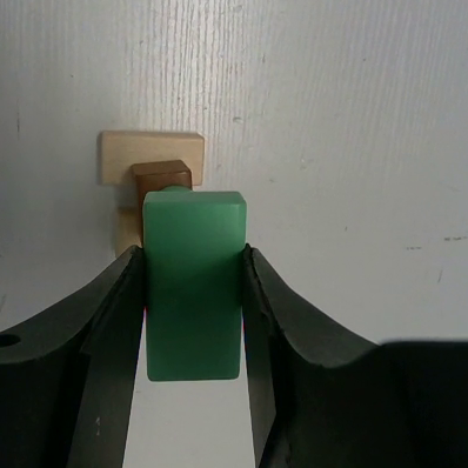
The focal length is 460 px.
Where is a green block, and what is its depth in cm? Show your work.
Location: (193, 283)
Edge pixels: (195, 192), (195, 380)
Apparent size = 380 - 192 = 188 px
Physical size: about 5.9 cm
Depth = focal length * physical size / apparent size = 460 * 5.9 / 188 = 14.4 cm
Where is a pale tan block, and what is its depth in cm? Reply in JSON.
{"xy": [152, 153], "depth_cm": 26.8}
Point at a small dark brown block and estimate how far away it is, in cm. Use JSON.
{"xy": [161, 178], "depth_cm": 24.1}
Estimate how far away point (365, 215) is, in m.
0.329
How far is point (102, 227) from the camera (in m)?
0.288
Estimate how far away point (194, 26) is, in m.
0.266
